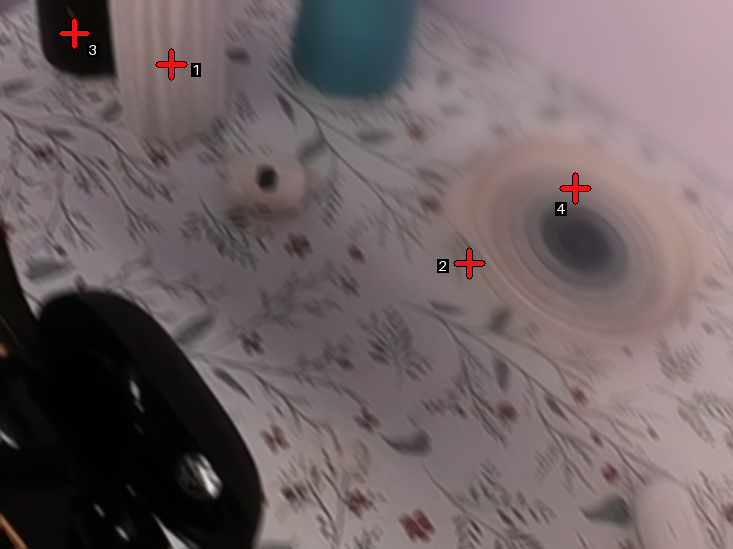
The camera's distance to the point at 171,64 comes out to 412 millimeters.
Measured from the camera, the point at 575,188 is 504 millimeters away.
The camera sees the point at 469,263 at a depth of 454 millimeters.
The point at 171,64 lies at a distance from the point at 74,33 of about 120 millimeters.
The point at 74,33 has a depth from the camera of 460 millimeters.
